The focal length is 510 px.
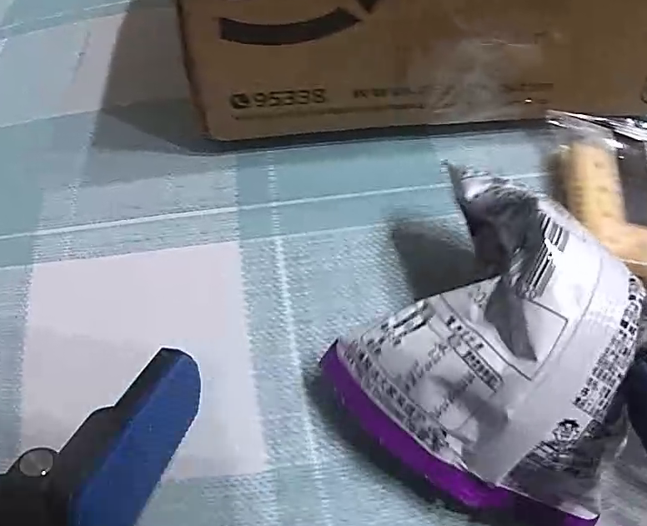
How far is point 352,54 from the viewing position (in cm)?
18.0

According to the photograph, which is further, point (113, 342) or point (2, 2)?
point (2, 2)

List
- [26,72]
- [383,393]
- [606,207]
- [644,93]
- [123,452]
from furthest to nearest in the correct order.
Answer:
[26,72] → [644,93] → [606,207] → [383,393] → [123,452]

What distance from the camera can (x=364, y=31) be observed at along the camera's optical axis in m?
0.170

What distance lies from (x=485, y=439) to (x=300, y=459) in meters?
0.066

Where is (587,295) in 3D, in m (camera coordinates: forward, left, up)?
(0.117, -0.066, -0.009)

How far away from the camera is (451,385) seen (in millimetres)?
129

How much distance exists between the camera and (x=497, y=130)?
0.233 metres

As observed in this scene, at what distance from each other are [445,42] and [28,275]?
19.8 centimetres

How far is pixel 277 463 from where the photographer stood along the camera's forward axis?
0.534 feet

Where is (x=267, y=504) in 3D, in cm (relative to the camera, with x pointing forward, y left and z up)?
(15.6, 2.1, -7.9)

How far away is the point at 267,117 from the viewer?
0.206 metres

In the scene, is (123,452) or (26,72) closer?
(123,452)

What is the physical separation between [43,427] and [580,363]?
0.181 metres

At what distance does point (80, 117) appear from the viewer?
24.5cm

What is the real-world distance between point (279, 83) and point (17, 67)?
0.207m

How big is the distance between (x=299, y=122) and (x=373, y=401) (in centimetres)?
12.2

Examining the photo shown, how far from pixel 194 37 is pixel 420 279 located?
0.123 m

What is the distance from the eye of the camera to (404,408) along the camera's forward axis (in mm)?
136

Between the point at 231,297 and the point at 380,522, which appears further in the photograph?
the point at 231,297

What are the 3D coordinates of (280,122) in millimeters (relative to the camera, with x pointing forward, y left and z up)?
(210, 19, 58)

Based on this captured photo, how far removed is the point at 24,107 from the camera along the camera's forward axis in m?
0.251

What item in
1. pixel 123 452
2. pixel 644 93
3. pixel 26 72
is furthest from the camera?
pixel 26 72
